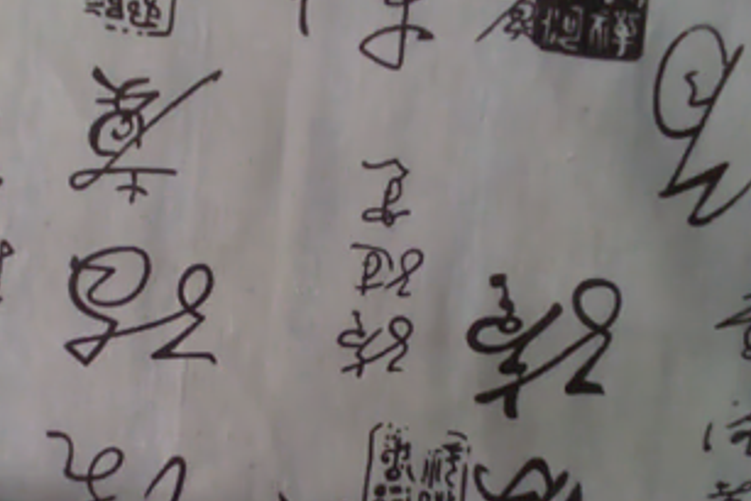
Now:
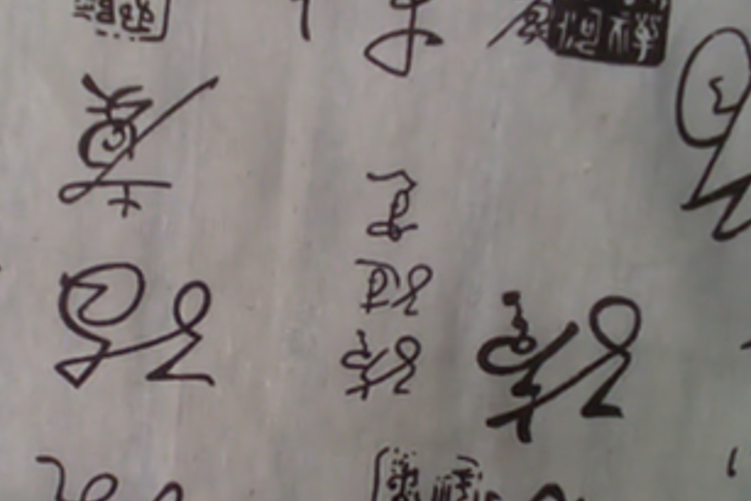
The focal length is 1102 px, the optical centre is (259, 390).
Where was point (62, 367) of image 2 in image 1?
[71, 346]
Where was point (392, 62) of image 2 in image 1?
[386, 56]
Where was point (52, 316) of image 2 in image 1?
[62, 297]
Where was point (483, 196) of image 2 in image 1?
[471, 184]
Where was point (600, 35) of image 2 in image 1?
[581, 31]
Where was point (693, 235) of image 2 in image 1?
[670, 221]
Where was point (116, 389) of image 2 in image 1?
[123, 367]
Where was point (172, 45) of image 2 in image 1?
[178, 39]
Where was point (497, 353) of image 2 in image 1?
[485, 332]
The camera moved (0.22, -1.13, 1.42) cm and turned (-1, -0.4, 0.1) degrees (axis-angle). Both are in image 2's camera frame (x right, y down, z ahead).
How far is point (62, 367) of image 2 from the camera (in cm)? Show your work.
Same point in image 1: (71, 346)
Lens distortion: small
With the camera's turn undone = (71, 346) rotated by (1, 0.4, -0.1) degrees = (79, 327)
Parallax in y = 327 - 367 = -40 px
Pixels from centre = 327 - 390 = -63 px
Depth = (focal length × move down - pixels from centre × move ahead) / parallax = (1102 × (-1.13) - (-63) × 1.42) / (-40) = (-1245.26 - (-89.46)) / (-40) = -1155.8 / (-40) = 28.9 cm
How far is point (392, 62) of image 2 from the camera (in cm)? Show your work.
Same point in image 1: (386, 56)
Lens distortion: small
With the camera's turn undone = (386, 56) rotated by (1, 0.4, -0.1) degrees = (394, 34)
Parallax in y = 34 - 62 = -28 px
Pixels from centre = 34 - 390 = -356 px
Depth = (focal length × move down - pixels from centre × move ahead) / parallax = (1102 × (-1.13) - (-356) × 1.42) / (-28) = (-1245.26 - (-505.52)) / (-28) = -739.74 / (-28) = 26.4 cm
